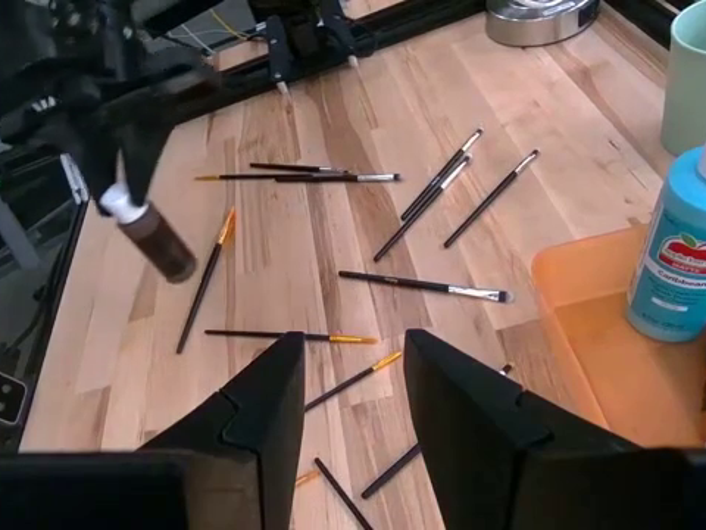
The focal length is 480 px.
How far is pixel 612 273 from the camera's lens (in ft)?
1.168

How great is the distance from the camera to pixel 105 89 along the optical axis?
0.332 meters

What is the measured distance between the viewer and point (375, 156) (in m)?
0.540

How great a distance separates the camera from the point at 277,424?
67 millimetres

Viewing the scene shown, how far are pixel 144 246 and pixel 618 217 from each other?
39.2cm

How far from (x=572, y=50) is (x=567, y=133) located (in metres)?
0.145

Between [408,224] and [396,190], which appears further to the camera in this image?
[396,190]

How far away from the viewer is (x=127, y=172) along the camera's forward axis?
33.9cm

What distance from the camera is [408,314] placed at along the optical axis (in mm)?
408

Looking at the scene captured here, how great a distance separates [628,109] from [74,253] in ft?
2.119

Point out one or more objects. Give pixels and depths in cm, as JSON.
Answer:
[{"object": "teal bottle", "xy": [700, 233], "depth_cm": 25.9}]

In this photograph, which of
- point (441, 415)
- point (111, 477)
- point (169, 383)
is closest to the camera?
point (111, 477)

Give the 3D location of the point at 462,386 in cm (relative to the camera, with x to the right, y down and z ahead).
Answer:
(1.7, 1.9, 7.7)

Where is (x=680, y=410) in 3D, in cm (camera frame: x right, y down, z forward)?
(20.6, 9.2, 31.6)

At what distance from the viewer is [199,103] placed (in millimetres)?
689

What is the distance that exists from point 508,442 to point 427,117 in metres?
0.537

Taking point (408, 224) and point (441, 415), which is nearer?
point (441, 415)

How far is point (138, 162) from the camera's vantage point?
1.138 feet
